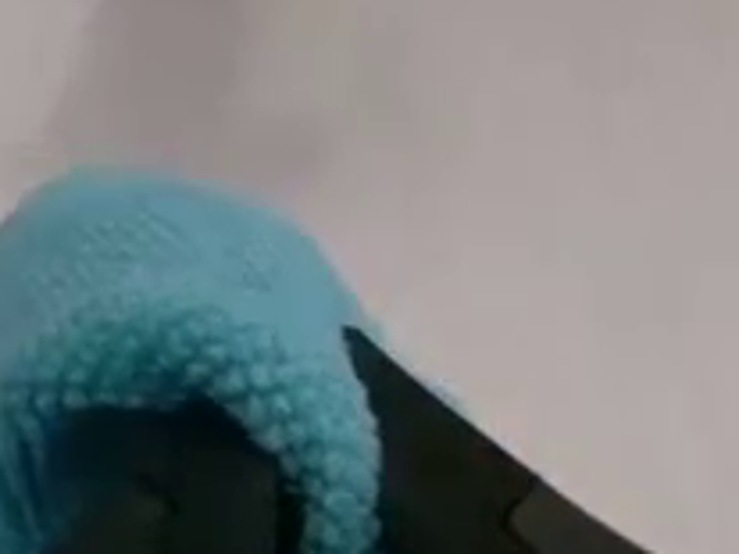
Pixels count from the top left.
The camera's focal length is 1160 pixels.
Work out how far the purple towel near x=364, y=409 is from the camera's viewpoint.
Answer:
I can't spot any purple towel.
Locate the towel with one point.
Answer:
x=119, y=380
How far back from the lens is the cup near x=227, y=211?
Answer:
I can't find the cup in this picture.
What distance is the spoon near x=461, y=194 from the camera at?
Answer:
I don't see the spoon anywhere in the frame.
